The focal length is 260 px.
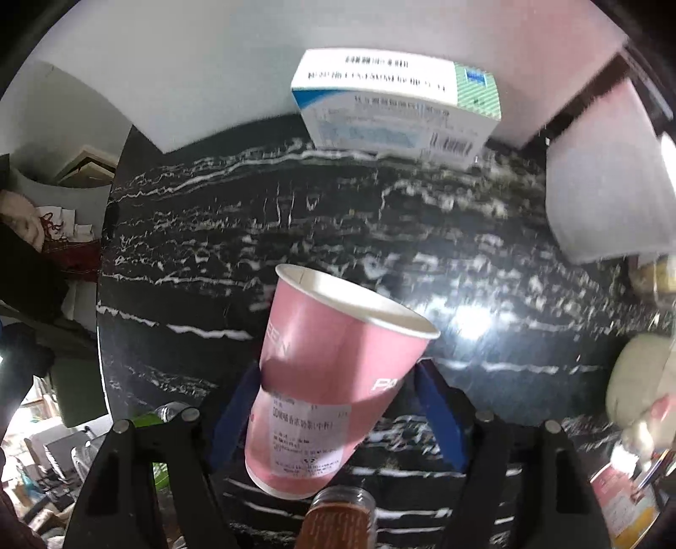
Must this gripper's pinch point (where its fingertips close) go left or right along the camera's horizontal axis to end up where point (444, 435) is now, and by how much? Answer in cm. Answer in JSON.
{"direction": "right", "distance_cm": 3.9}

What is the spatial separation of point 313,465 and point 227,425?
6.0 cm

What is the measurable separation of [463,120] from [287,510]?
13.44 inches

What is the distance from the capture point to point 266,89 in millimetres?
148

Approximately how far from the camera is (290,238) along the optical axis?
184mm

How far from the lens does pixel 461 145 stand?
13.4cm

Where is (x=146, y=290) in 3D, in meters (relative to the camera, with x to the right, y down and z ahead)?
(-0.186, -0.001, 0.206)

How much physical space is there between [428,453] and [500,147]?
256mm

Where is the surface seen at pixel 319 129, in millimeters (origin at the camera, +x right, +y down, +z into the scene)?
(-11, -111, 153)

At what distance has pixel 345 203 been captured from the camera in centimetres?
17.8

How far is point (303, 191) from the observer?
0.601 ft

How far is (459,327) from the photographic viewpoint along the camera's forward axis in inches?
6.53

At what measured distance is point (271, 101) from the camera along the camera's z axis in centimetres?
16.5

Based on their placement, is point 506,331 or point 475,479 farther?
point 506,331

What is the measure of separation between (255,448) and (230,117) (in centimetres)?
25.2

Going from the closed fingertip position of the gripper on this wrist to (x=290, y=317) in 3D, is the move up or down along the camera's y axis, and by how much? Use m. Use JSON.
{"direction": "up", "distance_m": 0.026}

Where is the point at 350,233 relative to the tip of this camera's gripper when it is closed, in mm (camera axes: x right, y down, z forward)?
(9, -77, 48)

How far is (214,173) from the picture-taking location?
0.642 feet

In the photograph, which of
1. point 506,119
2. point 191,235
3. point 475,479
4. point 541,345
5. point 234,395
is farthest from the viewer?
point 191,235

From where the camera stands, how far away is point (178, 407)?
0.631ft

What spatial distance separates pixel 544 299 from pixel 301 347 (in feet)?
0.610

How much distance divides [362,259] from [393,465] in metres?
0.164

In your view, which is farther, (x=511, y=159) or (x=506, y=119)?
(x=511, y=159)

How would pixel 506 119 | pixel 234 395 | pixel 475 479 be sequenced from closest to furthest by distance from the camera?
pixel 475 479
pixel 234 395
pixel 506 119

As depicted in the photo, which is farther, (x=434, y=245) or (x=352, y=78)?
(x=434, y=245)

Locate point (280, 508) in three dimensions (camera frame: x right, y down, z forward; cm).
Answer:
(-5.5, 21.4, 18.5)

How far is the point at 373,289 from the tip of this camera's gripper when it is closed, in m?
0.064
